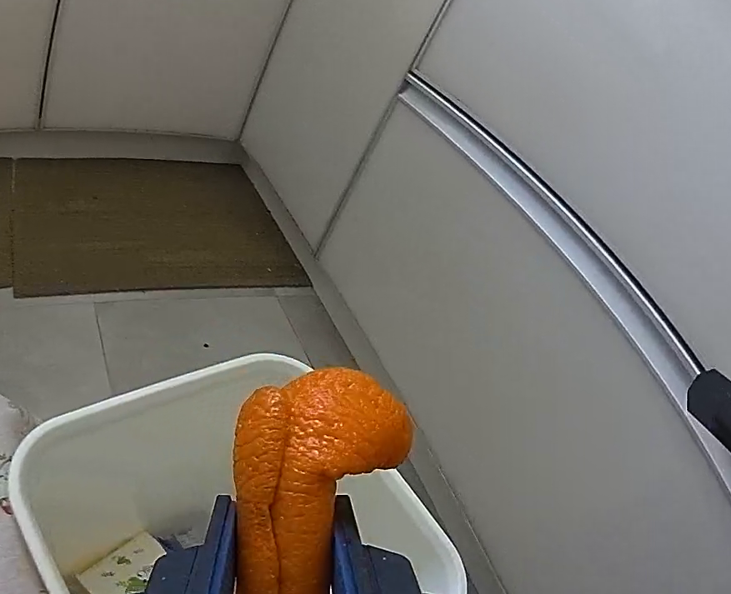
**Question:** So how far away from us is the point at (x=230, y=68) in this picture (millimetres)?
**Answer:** 897 mm.

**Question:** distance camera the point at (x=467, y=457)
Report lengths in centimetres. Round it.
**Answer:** 56 cm.

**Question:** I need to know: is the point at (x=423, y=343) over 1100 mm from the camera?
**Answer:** No.

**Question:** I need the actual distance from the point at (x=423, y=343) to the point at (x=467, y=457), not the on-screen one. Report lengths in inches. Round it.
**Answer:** 6 in.

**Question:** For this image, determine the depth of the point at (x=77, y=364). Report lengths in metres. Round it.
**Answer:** 0.58 m.

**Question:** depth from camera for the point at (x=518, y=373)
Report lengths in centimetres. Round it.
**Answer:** 51 cm.

